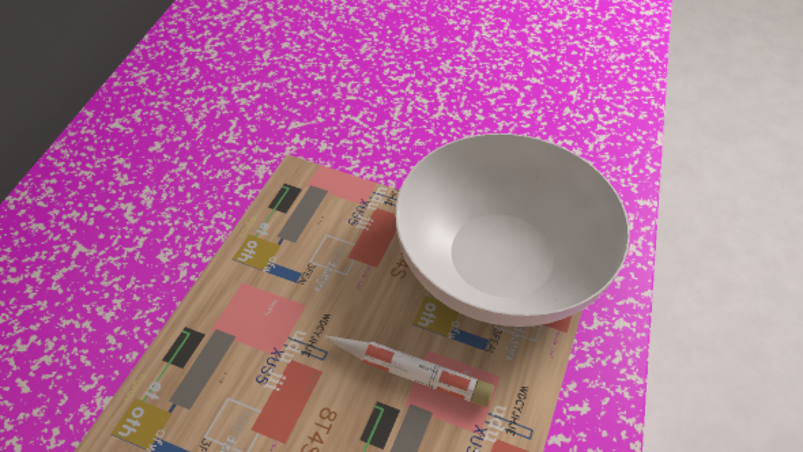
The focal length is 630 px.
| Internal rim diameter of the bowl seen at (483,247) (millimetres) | 168 |
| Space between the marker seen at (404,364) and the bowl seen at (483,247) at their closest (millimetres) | 38 |
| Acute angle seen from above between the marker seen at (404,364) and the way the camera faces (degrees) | 70 |
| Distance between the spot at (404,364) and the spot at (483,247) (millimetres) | 128 |
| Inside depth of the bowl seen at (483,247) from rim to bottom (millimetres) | 49 |
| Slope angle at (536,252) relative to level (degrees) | 0 |
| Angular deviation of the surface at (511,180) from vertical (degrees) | 54 |
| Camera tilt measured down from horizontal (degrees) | 51 |
